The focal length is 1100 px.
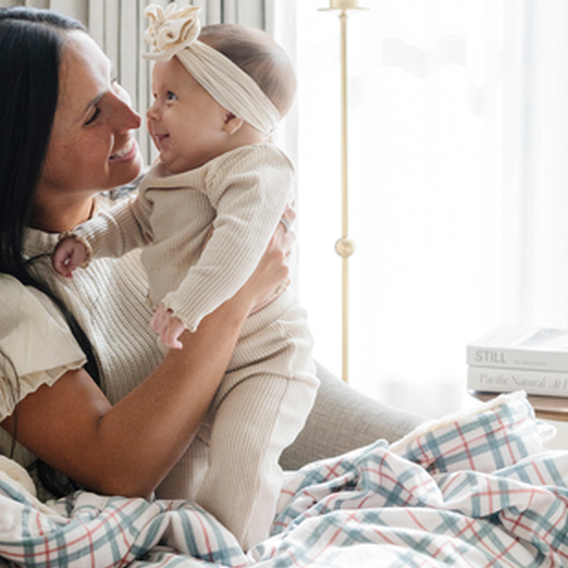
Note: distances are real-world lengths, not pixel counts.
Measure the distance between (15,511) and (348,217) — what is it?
1.26 meters

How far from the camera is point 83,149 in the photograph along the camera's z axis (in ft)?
4.53

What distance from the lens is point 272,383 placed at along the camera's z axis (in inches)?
53.2

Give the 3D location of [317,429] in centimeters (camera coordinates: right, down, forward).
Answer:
(5, 22, 168)

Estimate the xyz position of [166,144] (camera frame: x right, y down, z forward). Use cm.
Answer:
(-16, -19, 146)

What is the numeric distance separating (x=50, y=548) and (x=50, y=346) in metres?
0.25

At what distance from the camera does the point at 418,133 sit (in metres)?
2.33

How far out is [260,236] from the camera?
1.31 meters

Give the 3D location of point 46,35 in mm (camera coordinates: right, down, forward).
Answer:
(-290, -303, 1334)

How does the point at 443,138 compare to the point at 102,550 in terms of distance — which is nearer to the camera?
the point at 102,550

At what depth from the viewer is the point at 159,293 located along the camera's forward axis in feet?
4.62

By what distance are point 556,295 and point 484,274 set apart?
15 centimetres

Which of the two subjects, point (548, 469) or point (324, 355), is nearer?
point (548, 469)

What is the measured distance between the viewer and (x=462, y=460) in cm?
138

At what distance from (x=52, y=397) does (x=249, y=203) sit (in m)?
0.33

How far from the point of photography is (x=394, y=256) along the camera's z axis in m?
2.37

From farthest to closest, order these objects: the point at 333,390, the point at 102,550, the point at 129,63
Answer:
the point at 129,63
the point at 333,390
the point at 102,550

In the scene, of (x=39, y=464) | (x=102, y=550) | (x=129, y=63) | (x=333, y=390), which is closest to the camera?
(x=102, y=550)

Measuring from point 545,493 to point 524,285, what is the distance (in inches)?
43.4

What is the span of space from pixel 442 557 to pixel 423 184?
1271 millimetres

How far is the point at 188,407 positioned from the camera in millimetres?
1254

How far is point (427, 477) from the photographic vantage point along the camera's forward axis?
133 centimetres

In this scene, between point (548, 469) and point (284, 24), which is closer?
point (548, 469)
